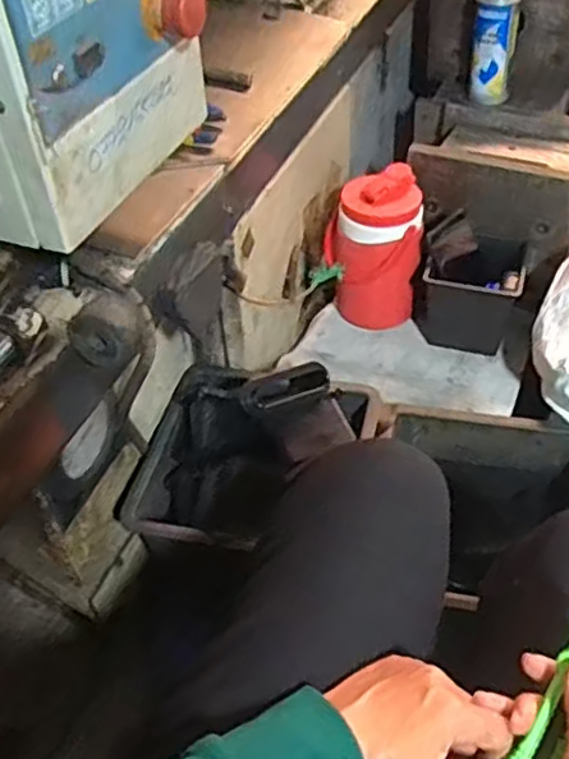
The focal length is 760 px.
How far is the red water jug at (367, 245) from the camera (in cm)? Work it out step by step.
Edges: (391, 163), (372, 330)
Actual span ~ 24.1 cm
Span in the image = sqrt((391 - 372)**2 + (330 - 163)**2) = 168 px
Depth = focal length * actual span / span in the image = 760 * 24.1 / 168 = 109.0 cm
